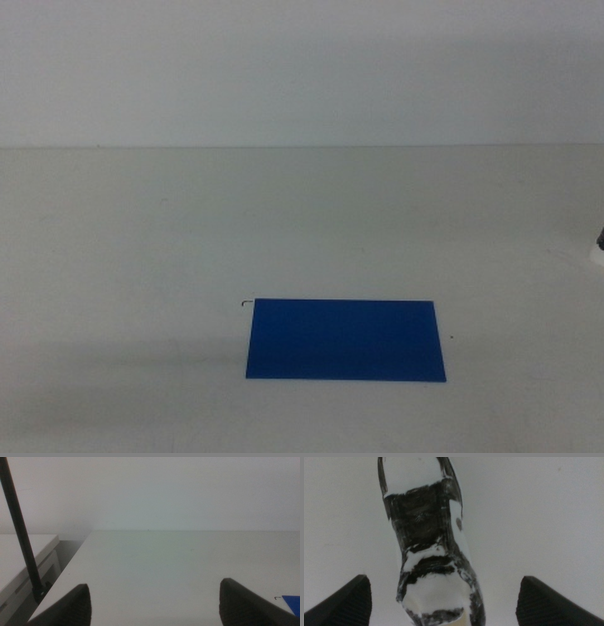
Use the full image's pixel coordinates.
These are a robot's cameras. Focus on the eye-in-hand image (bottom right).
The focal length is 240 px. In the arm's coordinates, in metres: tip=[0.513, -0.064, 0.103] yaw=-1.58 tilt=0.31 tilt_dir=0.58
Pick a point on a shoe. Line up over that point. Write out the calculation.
Shoe: at (428, 533)
Where the gripper would land: (449, 578)
Offset right in the picture ≈ -0.015 m
Offset up in the picture ≈ 0.024 m
Picture right, in the arm's axes = (cos(yaw), sin(yaw)) = (cos(-1.58), sin(-1.58)) = (-0.009, -1.000)
Picture up, in the arm's axes = (-sin(yaw), cos(yaw)) = (1.000, -0.009)
Move = offset right × picture right + offset up × picture up = -0.015 × (-0.009, -1.000) + 0.024 × (1.000, -0.009) = (0.024, 0.015) m
Target = tip + move = (0.513, -0.064) + (0.024, 0.015) = (0.537, -0.049) m
Distance to move = √(0.024² + 0.015²) = 0.028 m
Lined up to begin with (within 0.02 m)? 0.028 ≥ 0.02, so no
